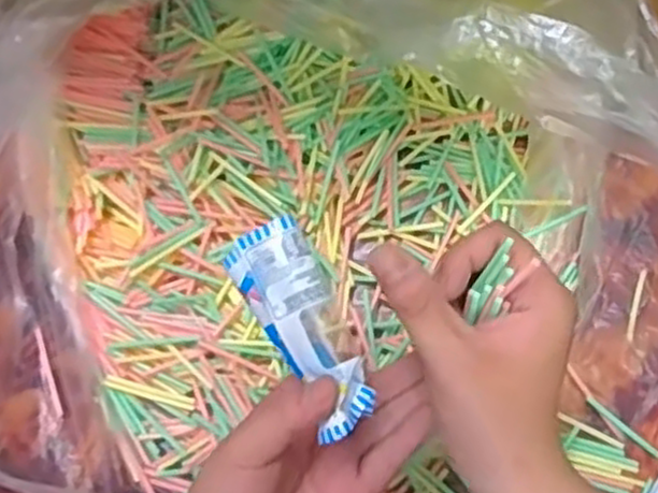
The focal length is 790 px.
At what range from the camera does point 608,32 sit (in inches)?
16.20

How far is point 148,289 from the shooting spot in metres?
0.555

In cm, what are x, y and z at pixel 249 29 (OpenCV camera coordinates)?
(-5.5, -15.4, 56.5)

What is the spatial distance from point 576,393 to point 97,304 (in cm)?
32.6

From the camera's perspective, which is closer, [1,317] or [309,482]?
[309,482]

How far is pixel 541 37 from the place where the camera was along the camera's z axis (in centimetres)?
38.5

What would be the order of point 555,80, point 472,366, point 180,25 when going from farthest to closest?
1. point 180,25
2. point 555,80
3. point 472,366

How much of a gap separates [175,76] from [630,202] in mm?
331

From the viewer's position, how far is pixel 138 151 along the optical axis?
1.817 ft

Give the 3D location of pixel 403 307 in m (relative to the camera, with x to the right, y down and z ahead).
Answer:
(0.031, 0.025, 0.330)

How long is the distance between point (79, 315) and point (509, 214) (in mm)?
296

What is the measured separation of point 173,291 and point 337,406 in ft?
0.756

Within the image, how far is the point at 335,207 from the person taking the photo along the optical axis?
0.564m

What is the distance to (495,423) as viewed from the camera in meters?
0.332

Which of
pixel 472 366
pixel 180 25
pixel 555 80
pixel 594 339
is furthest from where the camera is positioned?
pixel 180 25

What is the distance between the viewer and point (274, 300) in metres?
0.370

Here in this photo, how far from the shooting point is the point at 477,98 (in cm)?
56.0

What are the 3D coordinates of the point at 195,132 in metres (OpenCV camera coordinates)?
(-0.090, -0.079, 0.556)

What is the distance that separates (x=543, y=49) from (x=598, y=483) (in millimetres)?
282

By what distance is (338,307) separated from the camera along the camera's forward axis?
0.547 metres

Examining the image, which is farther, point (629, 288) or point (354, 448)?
point (629, 288)

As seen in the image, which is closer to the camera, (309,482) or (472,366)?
(472,366)

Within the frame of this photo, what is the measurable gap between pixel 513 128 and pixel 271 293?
271 mm
